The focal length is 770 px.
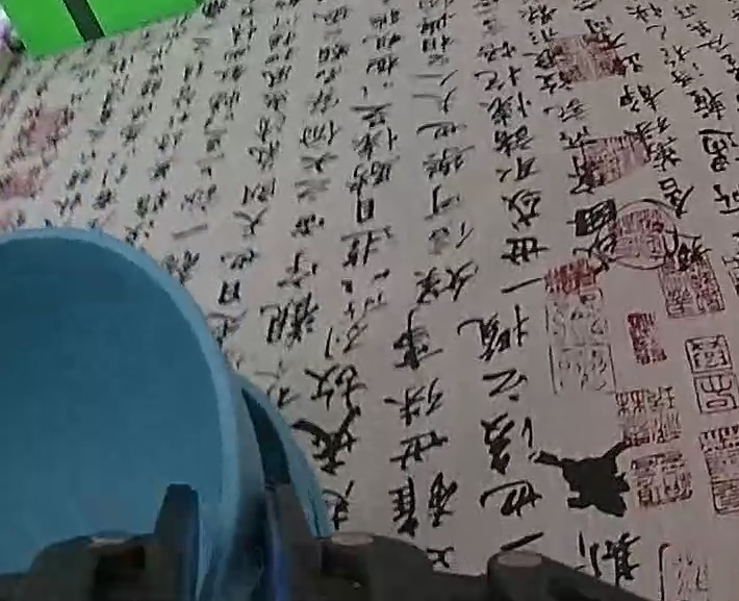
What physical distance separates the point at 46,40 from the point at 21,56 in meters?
0.051

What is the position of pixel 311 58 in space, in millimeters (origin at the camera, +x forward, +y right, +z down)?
(487, -34, -157)

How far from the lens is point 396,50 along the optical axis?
0.469 meters

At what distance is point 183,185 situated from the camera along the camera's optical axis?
0.429 metres

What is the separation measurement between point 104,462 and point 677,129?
30.4 cm

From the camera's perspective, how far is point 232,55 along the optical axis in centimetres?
51.8

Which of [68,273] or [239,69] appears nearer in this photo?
[68,273]

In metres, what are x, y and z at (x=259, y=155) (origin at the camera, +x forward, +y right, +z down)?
(0.431, -0.061, -0.082)

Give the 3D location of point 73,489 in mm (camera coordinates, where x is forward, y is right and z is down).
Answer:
(194, -79, 51)

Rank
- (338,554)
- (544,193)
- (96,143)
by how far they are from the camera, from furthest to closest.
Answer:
(96,143)
(544,193)
(338,554)

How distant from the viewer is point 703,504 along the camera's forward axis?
242 millimetres

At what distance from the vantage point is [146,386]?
0.186m

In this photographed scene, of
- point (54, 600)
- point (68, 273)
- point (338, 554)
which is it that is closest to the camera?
point (54, 600)

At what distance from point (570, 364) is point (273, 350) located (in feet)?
0.415

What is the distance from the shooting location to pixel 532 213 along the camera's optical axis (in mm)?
347

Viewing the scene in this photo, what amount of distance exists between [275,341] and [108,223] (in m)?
0.154

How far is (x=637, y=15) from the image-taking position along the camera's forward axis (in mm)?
434

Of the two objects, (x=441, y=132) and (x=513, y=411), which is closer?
(x=513, y=411)

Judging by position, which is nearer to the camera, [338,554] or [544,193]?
[338,554]

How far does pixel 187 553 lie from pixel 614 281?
249 millimetres

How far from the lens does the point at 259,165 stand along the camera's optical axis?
16.72 inches

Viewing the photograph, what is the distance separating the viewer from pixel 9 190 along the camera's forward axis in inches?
19.05

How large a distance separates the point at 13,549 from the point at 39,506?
14mm
